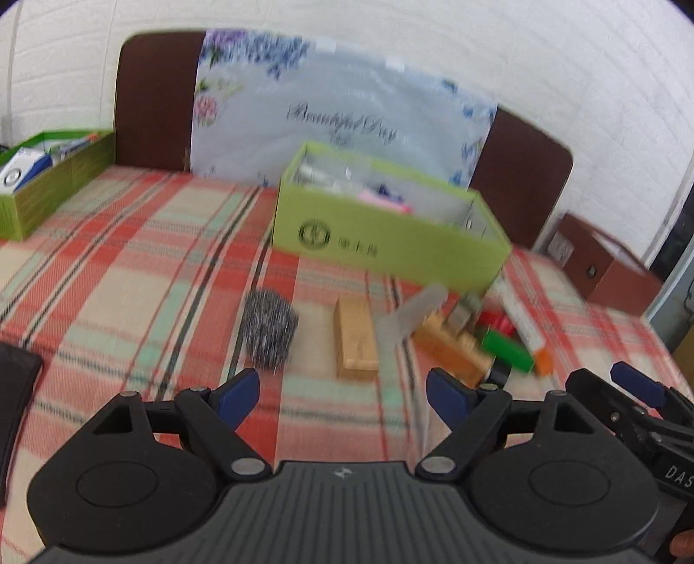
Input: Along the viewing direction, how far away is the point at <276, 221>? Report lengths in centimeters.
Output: 34.2 centimeters
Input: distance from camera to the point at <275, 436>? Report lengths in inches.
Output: 8.2 inches
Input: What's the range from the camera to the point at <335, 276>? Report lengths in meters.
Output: 0.360 meters
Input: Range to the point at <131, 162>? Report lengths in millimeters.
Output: 458 millimeters
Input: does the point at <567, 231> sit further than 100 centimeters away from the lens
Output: Nope
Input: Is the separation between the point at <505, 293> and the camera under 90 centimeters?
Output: Yep
